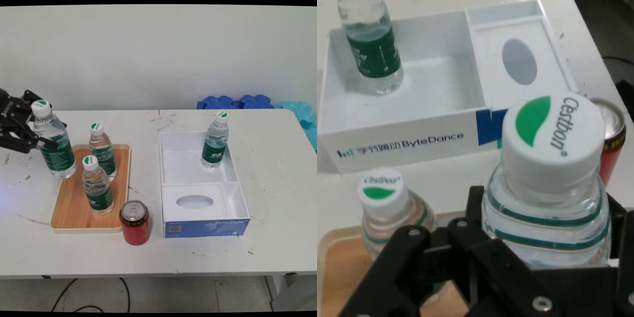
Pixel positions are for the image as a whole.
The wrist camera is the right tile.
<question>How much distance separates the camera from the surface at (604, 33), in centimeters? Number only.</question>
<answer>148.5</answer>
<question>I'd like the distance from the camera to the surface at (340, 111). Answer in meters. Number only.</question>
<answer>0.534</answer>
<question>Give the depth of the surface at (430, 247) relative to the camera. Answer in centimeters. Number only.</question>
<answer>14.0</answer>
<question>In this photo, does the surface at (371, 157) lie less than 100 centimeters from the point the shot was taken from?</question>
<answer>yes</answer>
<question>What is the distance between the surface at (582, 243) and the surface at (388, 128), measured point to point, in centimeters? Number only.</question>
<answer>32.9</answer>
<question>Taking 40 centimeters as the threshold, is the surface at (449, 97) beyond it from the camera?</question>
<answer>yes</answer>
